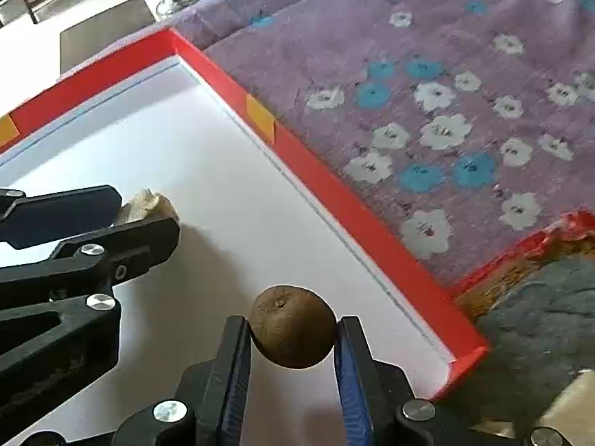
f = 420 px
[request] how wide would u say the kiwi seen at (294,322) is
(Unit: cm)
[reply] 2.3 cm.
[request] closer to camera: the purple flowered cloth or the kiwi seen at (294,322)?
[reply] The kiwi.
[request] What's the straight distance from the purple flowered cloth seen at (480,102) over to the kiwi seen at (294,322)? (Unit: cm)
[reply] 17.0 cm.
